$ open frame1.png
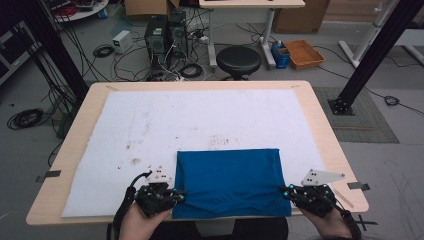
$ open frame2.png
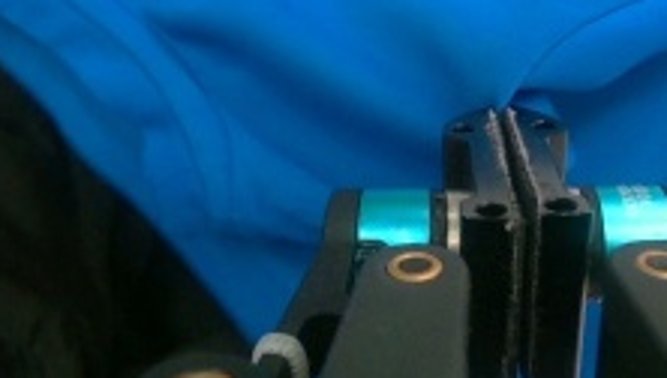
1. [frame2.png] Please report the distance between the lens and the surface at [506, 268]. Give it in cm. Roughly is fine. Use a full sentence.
Seen from the camera, the surface at [506, 268] lies at a depth of 8 centimeters.
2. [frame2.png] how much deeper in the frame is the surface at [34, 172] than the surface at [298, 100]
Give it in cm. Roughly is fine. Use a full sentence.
Subtracting the depth of the surface at [298, 100] from that of the surface at [34, 172] gives 18 centimeters.
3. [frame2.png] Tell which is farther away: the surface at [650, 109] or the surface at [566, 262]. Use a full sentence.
Of the surface at [650, 109] and the surface at [566, 262], the one sitting further away is the surface at [650, 109].
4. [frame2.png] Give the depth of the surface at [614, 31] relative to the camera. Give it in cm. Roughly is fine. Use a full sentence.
The camera sees the surface at [614, 31] at a depth of 14 centimeters.
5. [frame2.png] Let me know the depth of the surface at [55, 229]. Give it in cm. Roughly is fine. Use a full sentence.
The surface at [55, 229] is at a depth of 34 centimeters.
